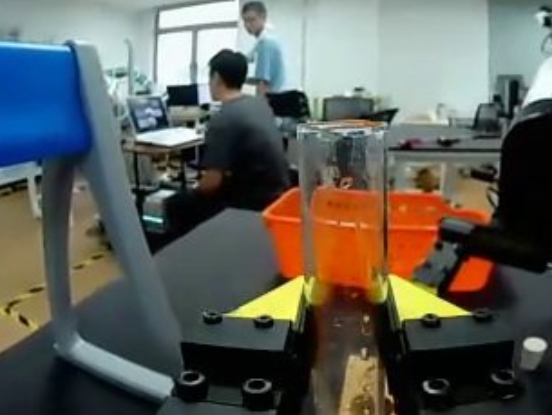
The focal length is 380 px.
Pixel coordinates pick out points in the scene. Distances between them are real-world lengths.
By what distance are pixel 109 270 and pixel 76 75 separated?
218.8 centimetres

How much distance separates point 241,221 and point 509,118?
4.670 metres

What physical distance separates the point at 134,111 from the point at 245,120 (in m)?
0.714

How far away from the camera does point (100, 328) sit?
37.2 centimetres

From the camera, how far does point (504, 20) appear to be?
418.2 cm

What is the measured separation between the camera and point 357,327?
0.092 metres

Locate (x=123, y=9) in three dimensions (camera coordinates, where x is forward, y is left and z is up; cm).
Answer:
(522.1, 256.8, 296.1)

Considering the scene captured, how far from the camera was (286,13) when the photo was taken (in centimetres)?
504.1

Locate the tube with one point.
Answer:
(344, 189)

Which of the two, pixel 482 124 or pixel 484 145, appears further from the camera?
pixel 482 124

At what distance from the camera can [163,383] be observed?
0.284 metres

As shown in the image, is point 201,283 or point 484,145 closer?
point 201,283

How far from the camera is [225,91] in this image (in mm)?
1810

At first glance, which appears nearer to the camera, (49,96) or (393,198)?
(49,96)

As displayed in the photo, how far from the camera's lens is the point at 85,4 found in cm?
446.2

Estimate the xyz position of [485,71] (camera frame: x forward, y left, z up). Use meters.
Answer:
(4.464, -2.862, 1.809)

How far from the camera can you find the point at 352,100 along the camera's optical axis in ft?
10.467

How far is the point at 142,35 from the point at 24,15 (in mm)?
2483
